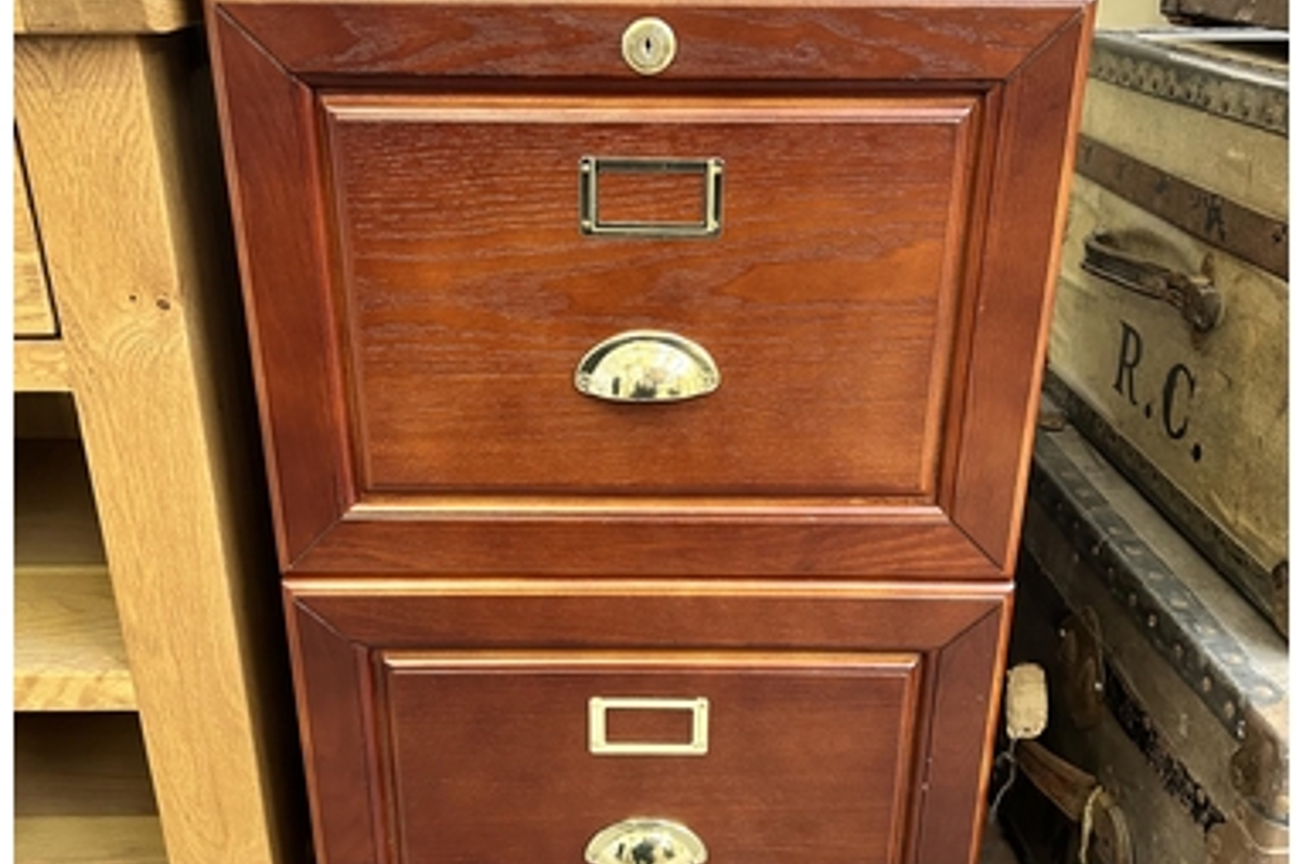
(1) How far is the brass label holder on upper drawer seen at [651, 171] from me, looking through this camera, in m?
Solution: about 0.926 m
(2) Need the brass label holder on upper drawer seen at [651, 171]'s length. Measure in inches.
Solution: about 3.2 in
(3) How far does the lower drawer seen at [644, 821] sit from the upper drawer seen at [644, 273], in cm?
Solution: about 38.3 cm
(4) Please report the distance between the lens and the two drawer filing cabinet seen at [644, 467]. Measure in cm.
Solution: about 100.0 cm
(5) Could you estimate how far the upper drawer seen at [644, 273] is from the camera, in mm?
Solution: about 949 mm
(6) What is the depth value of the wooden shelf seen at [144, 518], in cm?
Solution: about 103.7 cm
